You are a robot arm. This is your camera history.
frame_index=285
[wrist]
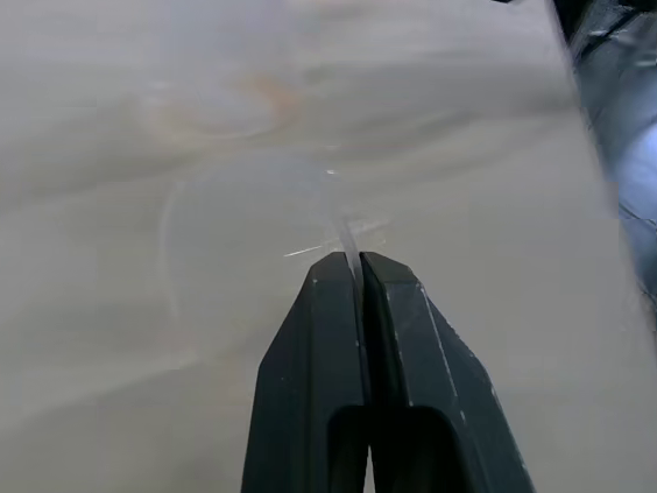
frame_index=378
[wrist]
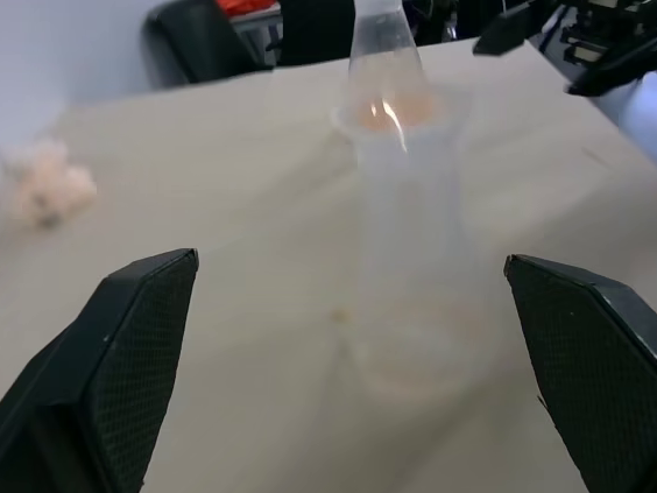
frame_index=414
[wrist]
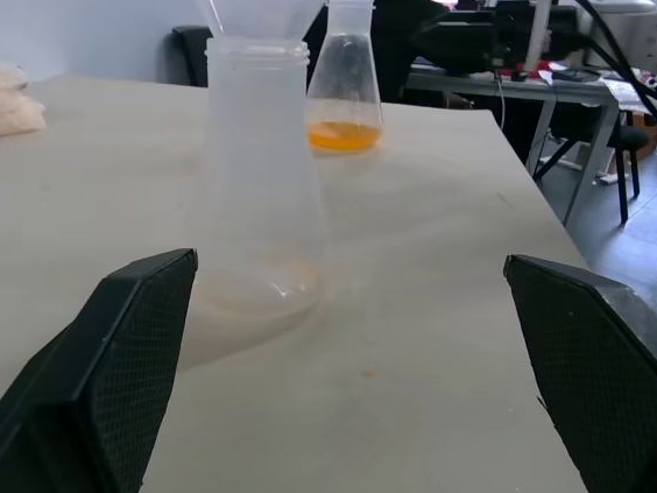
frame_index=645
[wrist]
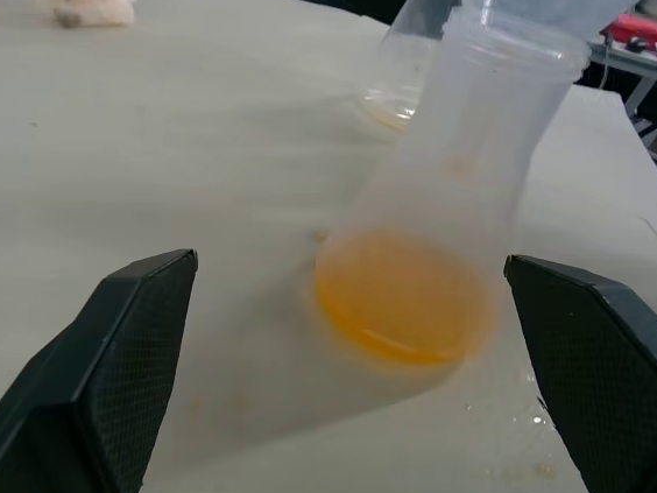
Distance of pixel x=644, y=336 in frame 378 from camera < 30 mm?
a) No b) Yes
a) No
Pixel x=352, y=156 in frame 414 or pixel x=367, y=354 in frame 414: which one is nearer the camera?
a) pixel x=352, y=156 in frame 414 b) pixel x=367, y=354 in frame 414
b) pixel x=367, y=354 in frame 414
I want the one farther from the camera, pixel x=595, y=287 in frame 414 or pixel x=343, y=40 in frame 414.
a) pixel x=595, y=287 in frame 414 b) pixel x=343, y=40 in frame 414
b) pixel x=343, y=40 in frame 414
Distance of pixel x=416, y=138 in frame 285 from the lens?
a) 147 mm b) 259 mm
b) 259 mm
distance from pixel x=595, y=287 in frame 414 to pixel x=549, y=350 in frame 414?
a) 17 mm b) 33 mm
a) 17 mm
